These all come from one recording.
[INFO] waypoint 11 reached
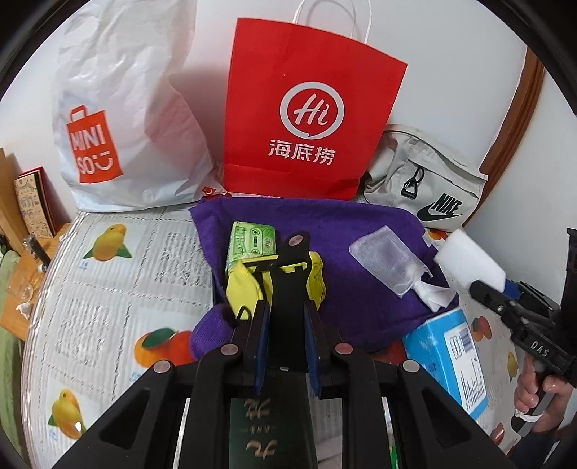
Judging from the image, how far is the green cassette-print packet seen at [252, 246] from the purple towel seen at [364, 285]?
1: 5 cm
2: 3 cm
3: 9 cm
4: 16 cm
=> 4: 16 cm
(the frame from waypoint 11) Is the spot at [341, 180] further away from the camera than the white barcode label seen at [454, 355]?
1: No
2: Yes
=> 2: Yes
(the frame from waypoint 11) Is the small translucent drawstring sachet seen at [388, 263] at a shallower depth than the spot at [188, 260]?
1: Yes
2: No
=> 2: No
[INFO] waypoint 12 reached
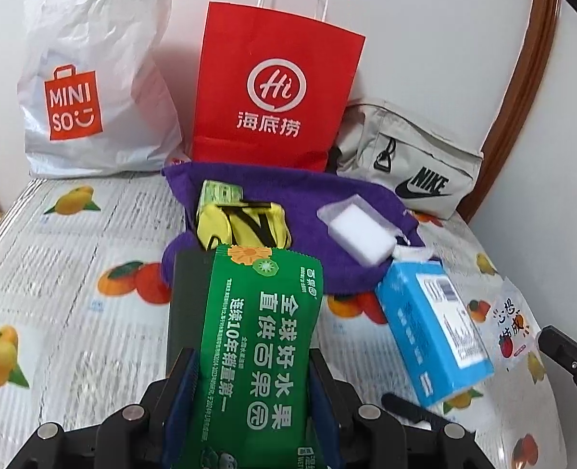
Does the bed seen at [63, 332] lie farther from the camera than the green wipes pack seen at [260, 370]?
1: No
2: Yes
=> 2: Yes
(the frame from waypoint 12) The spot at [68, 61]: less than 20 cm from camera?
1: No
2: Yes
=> 1: No
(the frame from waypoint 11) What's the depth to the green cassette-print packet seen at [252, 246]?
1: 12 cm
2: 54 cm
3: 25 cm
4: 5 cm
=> 3: 25 cm
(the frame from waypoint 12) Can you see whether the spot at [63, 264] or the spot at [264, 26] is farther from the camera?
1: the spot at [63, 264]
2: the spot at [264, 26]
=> 2: the spot at [264, 26]
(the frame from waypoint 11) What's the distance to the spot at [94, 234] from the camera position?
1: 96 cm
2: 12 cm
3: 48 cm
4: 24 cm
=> 4: 24 cm
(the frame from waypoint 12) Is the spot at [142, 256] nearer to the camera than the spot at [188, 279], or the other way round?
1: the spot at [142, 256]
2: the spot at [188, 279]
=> 2: the spot at [188, 279]
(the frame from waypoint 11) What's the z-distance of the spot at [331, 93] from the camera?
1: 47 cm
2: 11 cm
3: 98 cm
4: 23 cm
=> 4: 23 cm
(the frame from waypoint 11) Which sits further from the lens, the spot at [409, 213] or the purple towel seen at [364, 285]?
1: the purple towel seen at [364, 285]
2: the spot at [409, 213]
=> 2: the spot at [409, 213]
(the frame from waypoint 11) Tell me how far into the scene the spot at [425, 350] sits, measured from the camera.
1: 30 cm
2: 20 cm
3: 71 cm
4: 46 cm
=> 2: 20 cm
